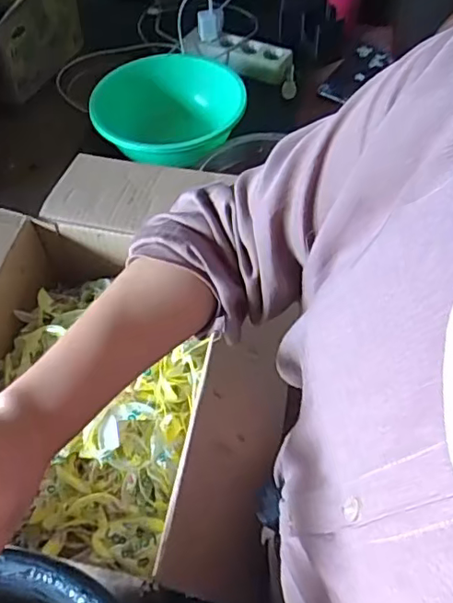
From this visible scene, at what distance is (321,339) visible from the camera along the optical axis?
294mm

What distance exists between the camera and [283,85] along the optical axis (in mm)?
1014

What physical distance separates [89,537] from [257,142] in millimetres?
564

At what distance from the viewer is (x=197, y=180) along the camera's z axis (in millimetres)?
705

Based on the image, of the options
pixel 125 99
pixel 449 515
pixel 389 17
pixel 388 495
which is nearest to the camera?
pixel 449 515

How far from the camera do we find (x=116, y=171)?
2.338 feet

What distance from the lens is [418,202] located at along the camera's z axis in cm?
26.4

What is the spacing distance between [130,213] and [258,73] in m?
0.496

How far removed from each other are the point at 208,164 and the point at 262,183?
49.9cm

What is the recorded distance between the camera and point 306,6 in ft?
3.675

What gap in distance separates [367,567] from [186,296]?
184 mm

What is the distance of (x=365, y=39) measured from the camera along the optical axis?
1.111m

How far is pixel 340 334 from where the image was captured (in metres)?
0.282

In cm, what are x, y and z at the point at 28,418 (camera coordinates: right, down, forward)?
(-10.6, 6.3, 30.4)

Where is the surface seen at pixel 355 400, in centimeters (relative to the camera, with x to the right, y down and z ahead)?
(6.1, 4.7, 27.3)

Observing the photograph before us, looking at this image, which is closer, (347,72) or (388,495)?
(388,495)

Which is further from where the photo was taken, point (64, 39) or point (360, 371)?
point (64, 39)

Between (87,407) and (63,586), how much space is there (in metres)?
0.120

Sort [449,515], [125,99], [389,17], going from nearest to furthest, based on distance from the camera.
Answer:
[449,515] → [125,99] → [389,17]

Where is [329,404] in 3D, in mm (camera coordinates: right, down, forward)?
(52, 52, 291)

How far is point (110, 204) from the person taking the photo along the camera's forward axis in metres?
0.678

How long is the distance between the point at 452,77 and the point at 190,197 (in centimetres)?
18.5

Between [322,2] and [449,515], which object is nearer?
[449,515]
